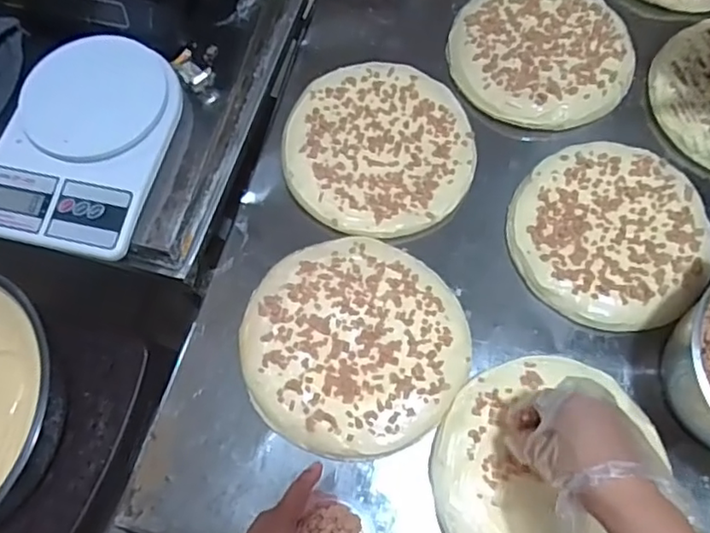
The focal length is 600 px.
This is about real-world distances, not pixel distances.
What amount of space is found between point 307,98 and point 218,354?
0.287 metres

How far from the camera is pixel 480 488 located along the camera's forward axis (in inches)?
19.41

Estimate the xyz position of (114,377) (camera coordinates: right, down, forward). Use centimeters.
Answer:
(-33.7, 15.5, 84.0)

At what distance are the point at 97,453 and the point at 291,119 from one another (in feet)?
1.726

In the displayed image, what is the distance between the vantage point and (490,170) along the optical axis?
2.049ft

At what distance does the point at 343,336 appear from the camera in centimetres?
53.9

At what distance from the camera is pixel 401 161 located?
2.058 ft

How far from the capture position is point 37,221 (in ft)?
1.760

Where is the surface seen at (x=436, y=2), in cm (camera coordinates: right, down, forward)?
(9.7, -31.5, 71.4)

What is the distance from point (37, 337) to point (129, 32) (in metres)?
0.392

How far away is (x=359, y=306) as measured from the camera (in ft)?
1.803

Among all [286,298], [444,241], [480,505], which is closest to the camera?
[480,505]

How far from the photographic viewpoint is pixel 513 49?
662mm

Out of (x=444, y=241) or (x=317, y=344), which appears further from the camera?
(x=444, y=241)

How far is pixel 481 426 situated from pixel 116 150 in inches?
16.11

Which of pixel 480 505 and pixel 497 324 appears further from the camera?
pixel 497 324

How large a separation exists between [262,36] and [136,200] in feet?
0.773

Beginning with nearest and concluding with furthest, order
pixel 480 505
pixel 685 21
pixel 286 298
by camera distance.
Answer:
pixel 480 505 → pixel 286 298 → pixel 685 21

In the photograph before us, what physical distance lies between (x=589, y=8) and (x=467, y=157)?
0.231m

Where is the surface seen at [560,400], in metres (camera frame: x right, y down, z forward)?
(0.144, 0.094, 0.421)

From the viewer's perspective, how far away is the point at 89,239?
20.64 inches

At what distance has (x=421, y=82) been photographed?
2.147 feet

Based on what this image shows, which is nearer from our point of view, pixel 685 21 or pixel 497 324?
pixel 497 324
